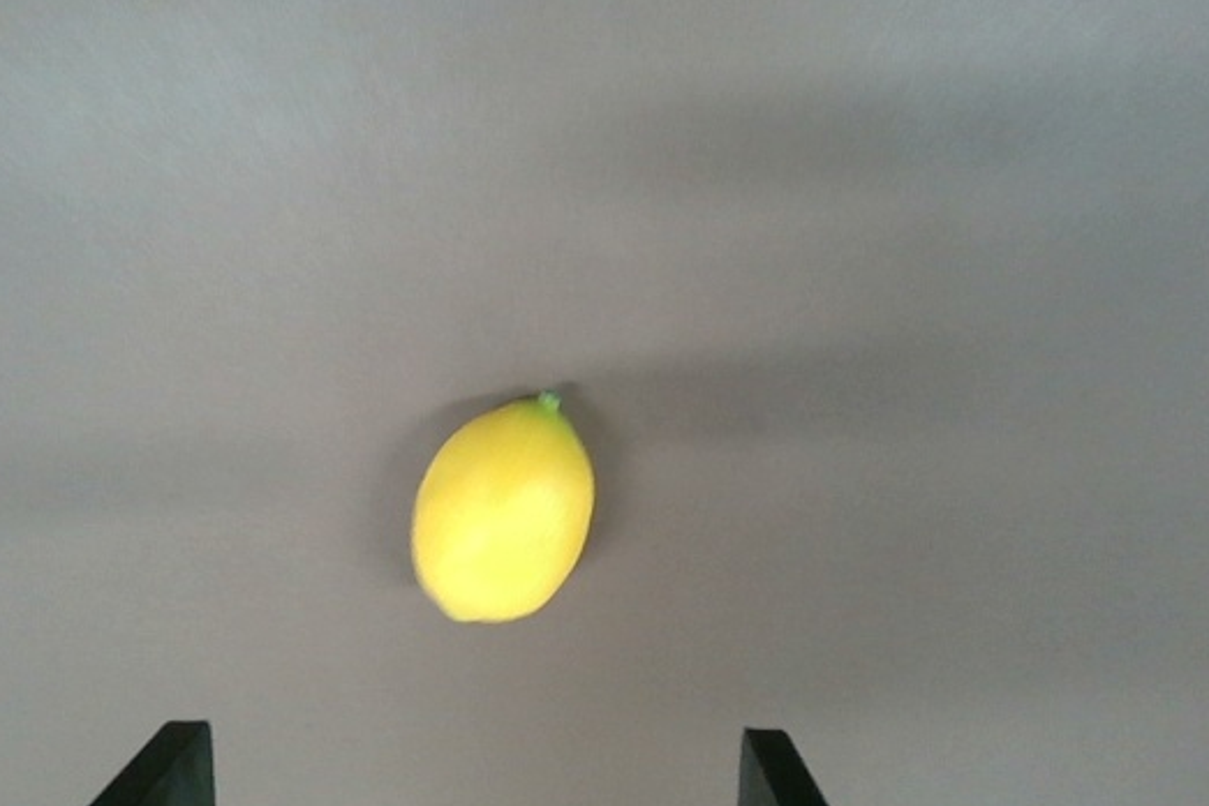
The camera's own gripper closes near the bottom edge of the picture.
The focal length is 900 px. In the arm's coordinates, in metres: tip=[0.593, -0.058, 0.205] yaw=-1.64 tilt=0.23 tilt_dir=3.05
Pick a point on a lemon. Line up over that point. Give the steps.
Lemon: at (505, 504)
Spot straight below the gripper: (505, 481)
Error right in the picture: about -0.001 m
Error up in the picture: about -0.007 m
Picture right, in the arm's axes = (cos(yaw), sin(yaw)) = (cos(-1.64), sin(-1.64)) = (-0.069, -0.998)
Picture up, in the arm's axes = (-sin(yaw), cos(yaw)) = (0.998, -0.069)
Move = error right * picture right + error up * picture up = -0.001 * (-0.069, -0.998) + (-0.007) * (0.998, -0.069) = (-0.007, 0.001) m
Goal = tip + move = (0.593, -0.058) + (-0.007, 0.001) = (0.586, -0.057) m
Length of the move = sqrt((-0.007)^2 + 0.001^2) = 0.007 m
Lined up before moving (within 0.02 m)? 0.007 < 0.02, so yes
